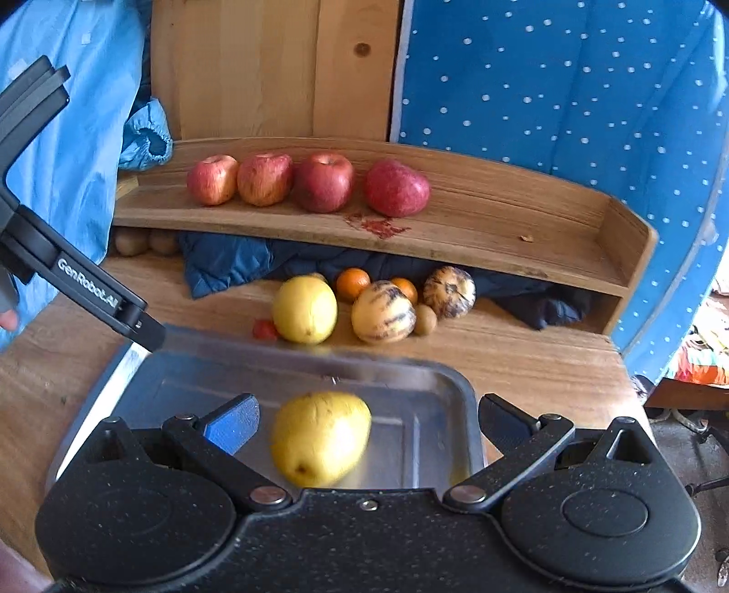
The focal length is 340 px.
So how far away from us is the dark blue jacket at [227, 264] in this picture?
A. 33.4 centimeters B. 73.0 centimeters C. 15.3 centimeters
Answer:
A. 33.4 centimeters
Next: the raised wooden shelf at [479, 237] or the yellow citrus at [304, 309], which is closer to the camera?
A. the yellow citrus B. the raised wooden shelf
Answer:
A. the yellow citrus
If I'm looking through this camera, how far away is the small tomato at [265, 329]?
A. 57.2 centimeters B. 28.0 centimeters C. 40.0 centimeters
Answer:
B. 28.0 centimeters
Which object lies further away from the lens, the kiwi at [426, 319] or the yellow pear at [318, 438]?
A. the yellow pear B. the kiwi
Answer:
B. the kiwi
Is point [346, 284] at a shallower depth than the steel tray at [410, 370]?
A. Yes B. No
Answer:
B. No
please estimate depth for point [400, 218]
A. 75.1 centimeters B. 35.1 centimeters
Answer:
B. 35.1 centimeters
